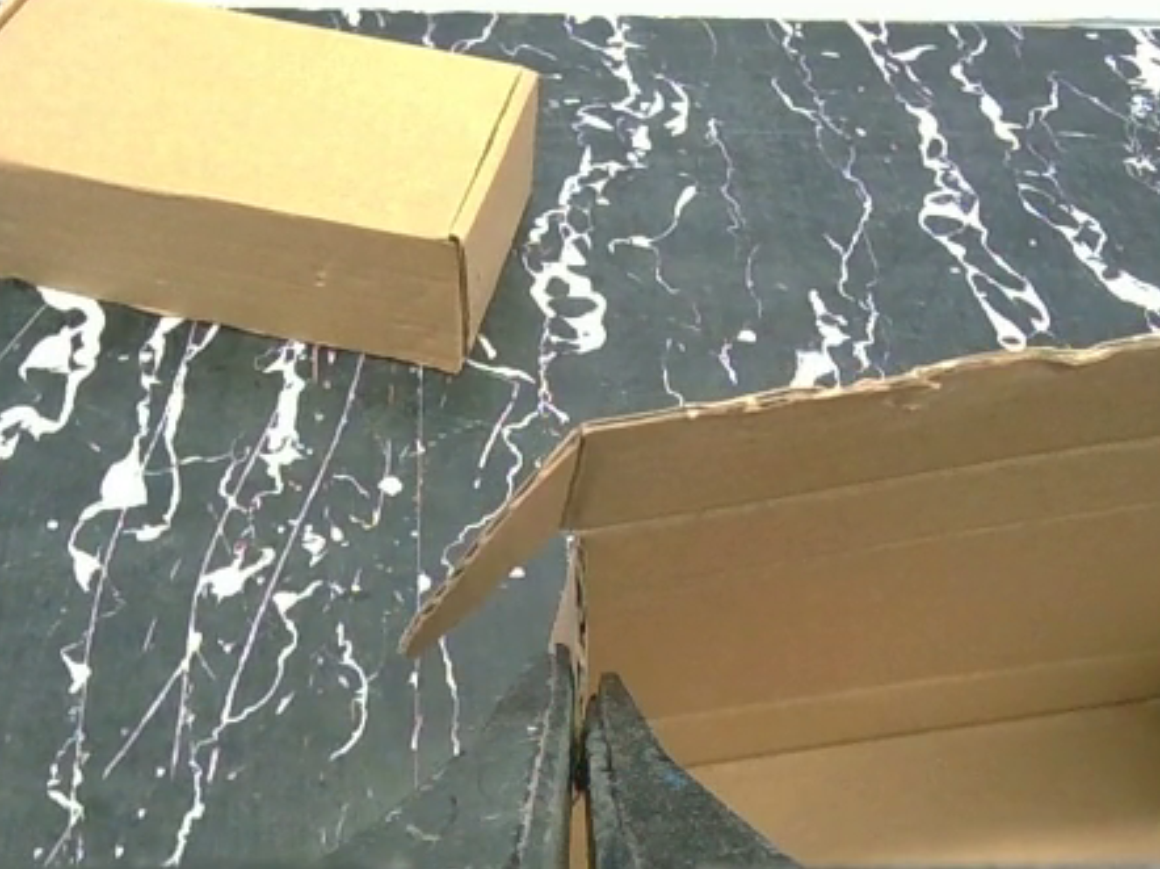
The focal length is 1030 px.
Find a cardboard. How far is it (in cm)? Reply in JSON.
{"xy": [287, 179], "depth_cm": 31.2}
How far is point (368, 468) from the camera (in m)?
0.32
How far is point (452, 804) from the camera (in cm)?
9.4
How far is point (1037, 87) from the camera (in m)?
0.45
